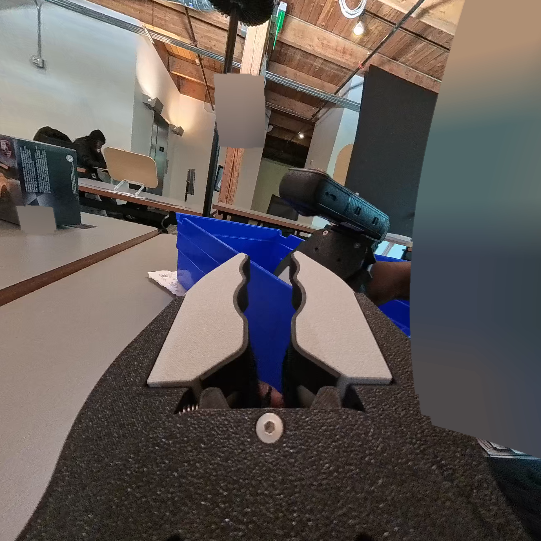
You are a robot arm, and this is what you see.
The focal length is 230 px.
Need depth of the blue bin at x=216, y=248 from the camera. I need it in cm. 24.6
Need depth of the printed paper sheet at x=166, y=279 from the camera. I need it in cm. 36.1
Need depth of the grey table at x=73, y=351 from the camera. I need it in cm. 19.0
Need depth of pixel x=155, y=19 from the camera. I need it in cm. 358.4
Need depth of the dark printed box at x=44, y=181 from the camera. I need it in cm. 39.6
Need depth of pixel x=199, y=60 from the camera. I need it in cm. 432.8
